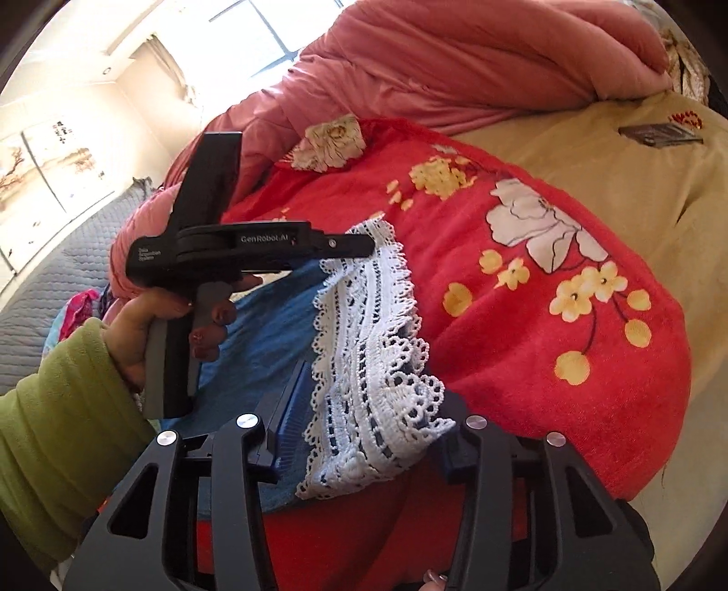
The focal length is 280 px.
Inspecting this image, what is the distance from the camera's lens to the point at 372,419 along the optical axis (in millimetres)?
87

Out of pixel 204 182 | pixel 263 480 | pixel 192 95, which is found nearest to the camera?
pixel 263 480

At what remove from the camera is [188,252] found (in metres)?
0.137

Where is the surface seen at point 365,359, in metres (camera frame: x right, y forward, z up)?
(0.002, 0.111, -0.024)

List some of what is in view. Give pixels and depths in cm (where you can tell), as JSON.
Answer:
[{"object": "lace hem", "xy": [369, 346]}, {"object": "blanket", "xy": [523, 341], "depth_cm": 11.1}]

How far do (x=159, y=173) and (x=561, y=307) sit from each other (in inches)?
120.79

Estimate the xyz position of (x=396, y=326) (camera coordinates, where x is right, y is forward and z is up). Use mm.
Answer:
(16, 123, -12)

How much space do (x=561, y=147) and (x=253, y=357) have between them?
358 mm

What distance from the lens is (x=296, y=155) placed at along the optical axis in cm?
48.0

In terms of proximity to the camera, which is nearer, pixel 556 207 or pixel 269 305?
pixel 556 207

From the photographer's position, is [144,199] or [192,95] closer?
[144,199]

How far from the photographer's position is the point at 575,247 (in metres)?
0.126

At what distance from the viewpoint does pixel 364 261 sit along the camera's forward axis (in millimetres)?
187

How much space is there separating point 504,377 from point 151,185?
2468mm

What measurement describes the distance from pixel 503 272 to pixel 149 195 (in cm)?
234.1

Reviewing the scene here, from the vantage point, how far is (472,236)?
0.570 feet

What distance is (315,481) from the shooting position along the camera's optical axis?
0.304ft

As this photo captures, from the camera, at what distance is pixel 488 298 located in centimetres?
13.1
